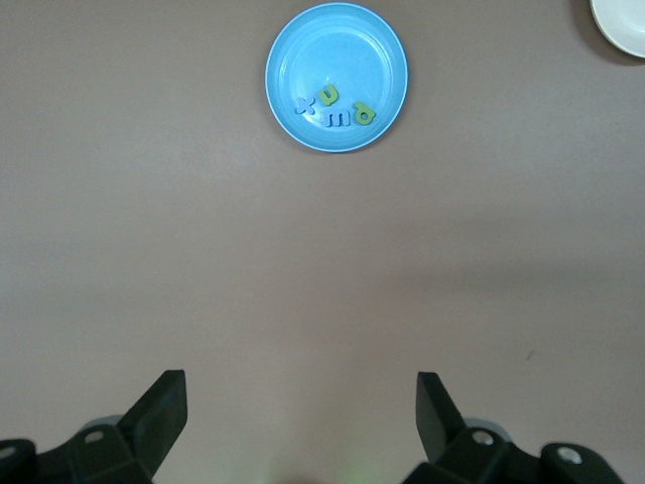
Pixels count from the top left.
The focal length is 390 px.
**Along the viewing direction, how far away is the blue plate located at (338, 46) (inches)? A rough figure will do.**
22 in

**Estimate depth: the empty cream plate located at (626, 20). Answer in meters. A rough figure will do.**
0.53 m

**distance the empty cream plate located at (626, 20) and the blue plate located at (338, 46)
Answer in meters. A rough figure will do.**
0.39 m

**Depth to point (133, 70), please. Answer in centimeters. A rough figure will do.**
58 cm

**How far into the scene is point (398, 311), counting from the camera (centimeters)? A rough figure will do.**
63 cm

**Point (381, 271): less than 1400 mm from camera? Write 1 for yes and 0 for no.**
1

